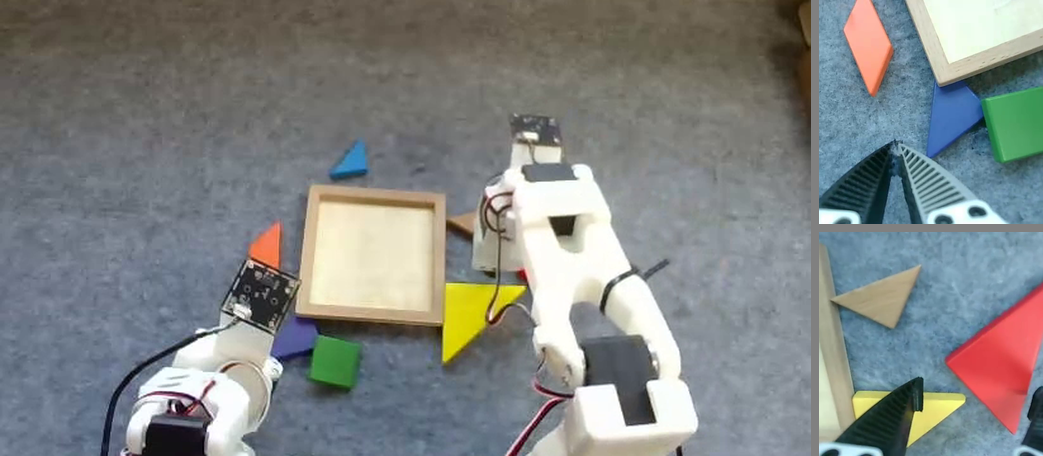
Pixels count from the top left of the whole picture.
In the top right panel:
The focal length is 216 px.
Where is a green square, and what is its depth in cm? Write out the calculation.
Location: (1019, 123)
Edges: (1012, 93), (1028, 156)
Span in pixels = √((1028 - 1012)² + (156 - 93)²) = 65 px
Actual span ≈ 3.3 cm
Depth = focal length · actual span / span in pixels = 216 · 3.3 / 65 = 11.0 cm
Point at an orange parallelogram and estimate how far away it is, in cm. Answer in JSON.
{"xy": [869, 44], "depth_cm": 13.7}
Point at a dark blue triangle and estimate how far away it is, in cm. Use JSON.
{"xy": [953, 115], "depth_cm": 12.5}
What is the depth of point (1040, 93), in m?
0.116
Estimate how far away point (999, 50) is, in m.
0.121
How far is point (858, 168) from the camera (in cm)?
10.0
